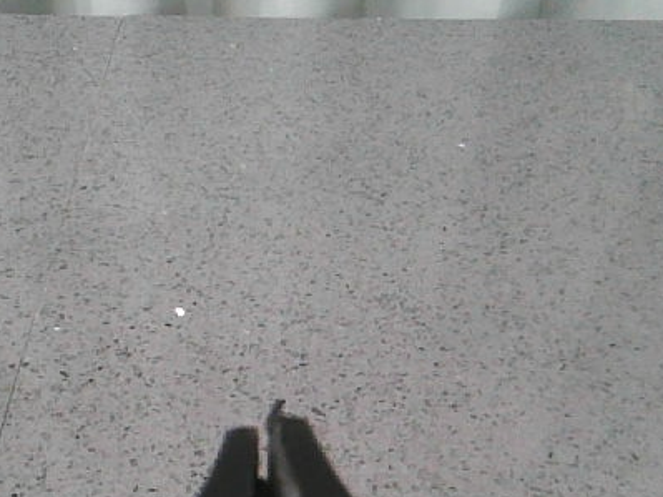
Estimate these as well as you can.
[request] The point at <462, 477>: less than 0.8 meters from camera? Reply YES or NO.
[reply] YES.
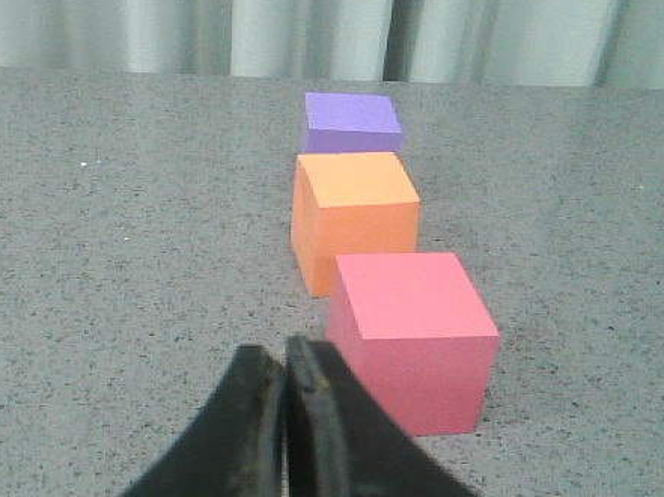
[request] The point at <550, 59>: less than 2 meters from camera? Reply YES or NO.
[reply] YES.
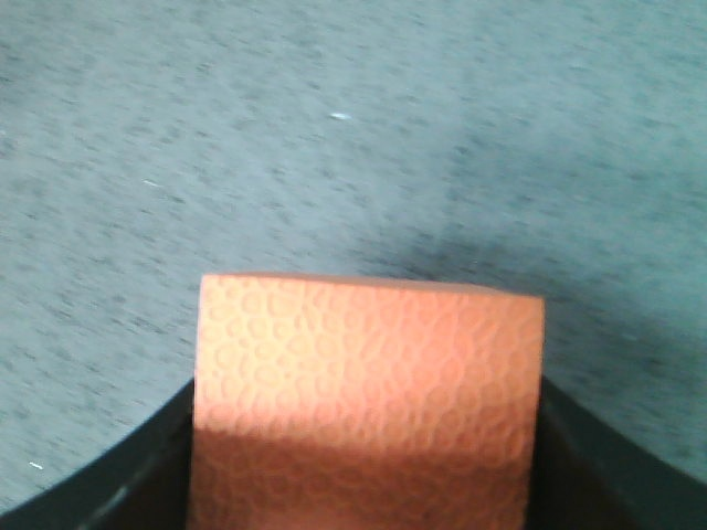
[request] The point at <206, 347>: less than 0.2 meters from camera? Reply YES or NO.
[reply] YES.
